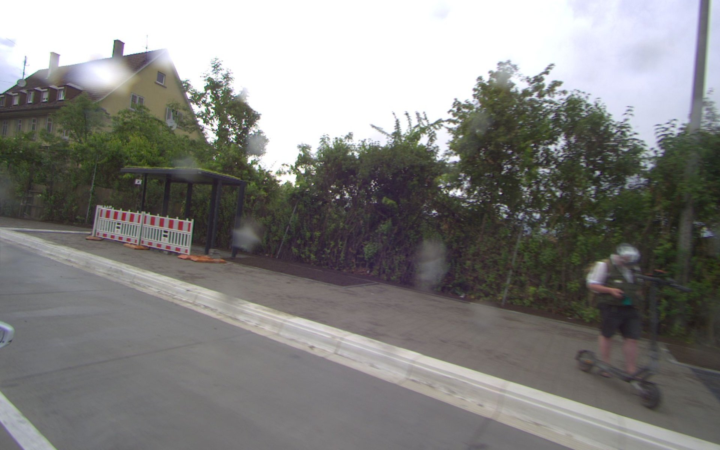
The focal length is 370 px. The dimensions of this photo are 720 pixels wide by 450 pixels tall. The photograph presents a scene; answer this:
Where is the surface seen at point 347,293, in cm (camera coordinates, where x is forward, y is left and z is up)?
(818, 32, -124)

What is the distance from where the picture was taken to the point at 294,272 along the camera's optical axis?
33.1ft

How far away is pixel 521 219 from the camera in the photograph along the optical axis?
9897mm

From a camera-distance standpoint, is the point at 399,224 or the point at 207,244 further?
the point at 207,244

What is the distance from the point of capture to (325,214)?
47.0 feet

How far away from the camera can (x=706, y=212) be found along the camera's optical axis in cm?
729

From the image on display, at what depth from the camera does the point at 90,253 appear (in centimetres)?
930

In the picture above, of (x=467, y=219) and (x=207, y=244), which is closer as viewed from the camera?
(x=467, y=219)

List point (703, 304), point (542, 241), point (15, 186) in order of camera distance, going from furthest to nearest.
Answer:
point (15, 186) → point (542, 241) → point (703, 304)

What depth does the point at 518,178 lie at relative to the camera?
9229 millimetres

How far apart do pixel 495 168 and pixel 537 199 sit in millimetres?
1340

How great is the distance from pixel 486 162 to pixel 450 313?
4121 millimetres

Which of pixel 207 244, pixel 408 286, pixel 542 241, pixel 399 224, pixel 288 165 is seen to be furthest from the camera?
pixel 288 165

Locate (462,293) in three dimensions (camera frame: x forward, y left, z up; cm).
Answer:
(960, -262, -146)

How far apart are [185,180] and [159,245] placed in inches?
215

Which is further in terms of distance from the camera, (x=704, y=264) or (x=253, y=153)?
(x=253, y=153)

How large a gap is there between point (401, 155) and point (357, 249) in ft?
10.1

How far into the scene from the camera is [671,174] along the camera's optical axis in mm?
7309

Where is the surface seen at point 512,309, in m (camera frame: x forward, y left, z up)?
(8.56, -3.48, -1.65)

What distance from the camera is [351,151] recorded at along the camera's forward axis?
13.1m

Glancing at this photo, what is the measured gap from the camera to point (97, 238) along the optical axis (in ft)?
39.7

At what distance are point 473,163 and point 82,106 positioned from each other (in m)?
23.7

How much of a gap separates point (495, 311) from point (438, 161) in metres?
5.79
